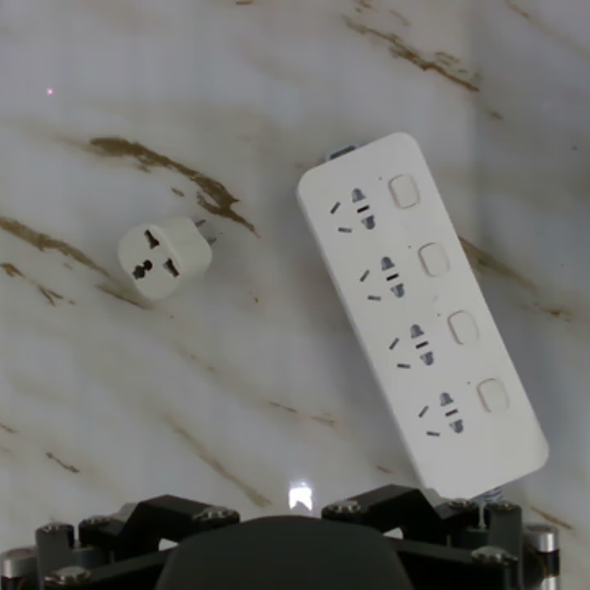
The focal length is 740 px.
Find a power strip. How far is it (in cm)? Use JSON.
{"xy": [371, 202], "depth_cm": 41.8}
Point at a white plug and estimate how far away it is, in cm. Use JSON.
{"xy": [163, 248], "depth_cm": 40.3}
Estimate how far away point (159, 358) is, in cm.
44.5
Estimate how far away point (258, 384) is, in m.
0.45
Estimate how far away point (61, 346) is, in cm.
44.4
